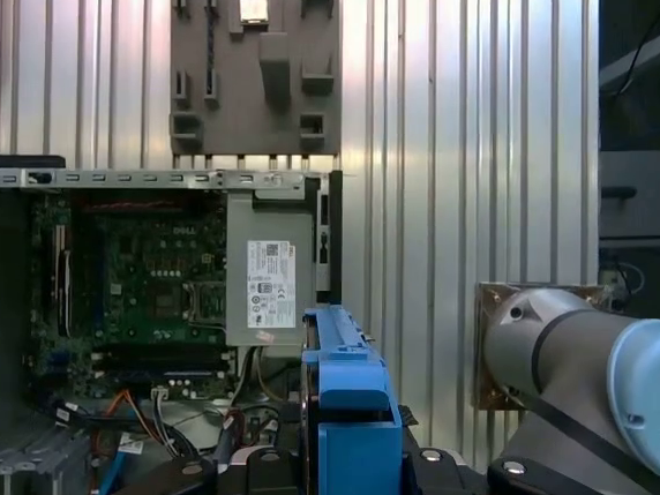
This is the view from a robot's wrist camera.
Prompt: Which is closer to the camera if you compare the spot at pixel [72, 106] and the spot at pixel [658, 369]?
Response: The spot at pixel [658, 369].

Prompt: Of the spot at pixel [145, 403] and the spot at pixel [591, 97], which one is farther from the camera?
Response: The spot at pixel [591, 97].

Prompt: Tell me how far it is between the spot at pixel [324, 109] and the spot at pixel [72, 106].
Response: 31.2 centimeters.

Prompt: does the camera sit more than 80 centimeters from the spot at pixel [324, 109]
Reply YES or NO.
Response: NO.

